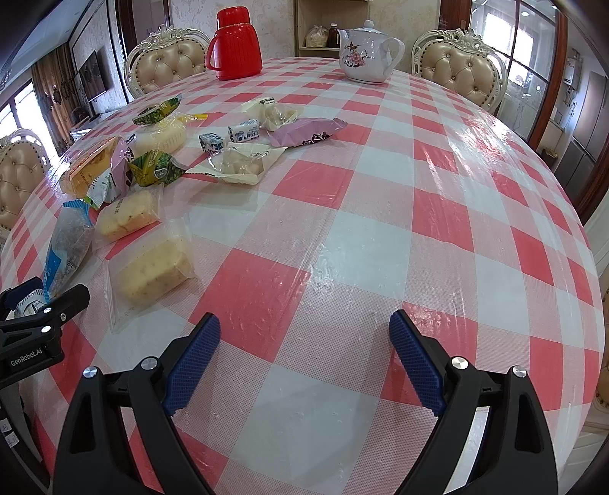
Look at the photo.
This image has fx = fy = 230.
How far does the surface at (x=230, y=262) lie from the point of view of this shot? Use centimeters. Return JSON. Answer: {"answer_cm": 14.4}
Camera-to-surface at (x=326, y=196) range? Use centimeters. Return JSON. Answer: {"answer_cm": 18.0}
I'd like to know the distance between the surface at (x=185, y=163) and the surface at (x=230, y=262). Use centimeters. Return JSON. Answer: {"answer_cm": 15.4}
Please tell me the depth of the surface at (x=185, y=163) as seen from the camera. Use centimeters. Return JSON. Answer: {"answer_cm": 22.0}
From where this photo was taken, how far away is the surface at (x=281, y=93)? Use centimeters. Return JSON. Answer: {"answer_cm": 36.8}
Can you measure the surface at (x=281, y=93) to the surface at (x=354, y=61)? Use centimeters. Return JSON. Answer: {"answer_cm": 19.7}
